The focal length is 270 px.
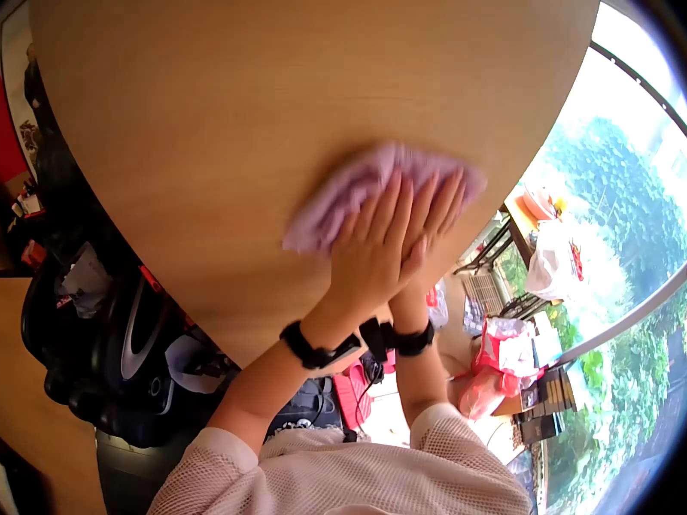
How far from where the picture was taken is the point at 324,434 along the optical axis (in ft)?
1.358

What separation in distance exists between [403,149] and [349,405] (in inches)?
53.62

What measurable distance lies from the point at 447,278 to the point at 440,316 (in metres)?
0.540

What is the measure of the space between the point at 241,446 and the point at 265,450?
8.31 inches

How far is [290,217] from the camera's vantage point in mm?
244

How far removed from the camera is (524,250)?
1232 millimetres

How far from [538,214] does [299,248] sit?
163.8cm

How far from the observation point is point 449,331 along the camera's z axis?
5.505 ft

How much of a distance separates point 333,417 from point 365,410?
183 mm

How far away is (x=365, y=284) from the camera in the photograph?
0.908 ft

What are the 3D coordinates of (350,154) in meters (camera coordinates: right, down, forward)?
(0.006, -0.077, 0.188)

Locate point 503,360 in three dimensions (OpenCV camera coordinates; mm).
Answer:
(885, 547, 1164)

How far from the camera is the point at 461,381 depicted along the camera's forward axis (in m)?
1.466

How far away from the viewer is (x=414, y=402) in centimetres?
34.0

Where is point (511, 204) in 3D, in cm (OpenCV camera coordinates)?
(102.6, -31.2, 133.8)

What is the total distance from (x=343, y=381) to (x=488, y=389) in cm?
85.1

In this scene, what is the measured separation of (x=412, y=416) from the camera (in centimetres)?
34.0

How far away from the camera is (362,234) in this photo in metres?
0.258
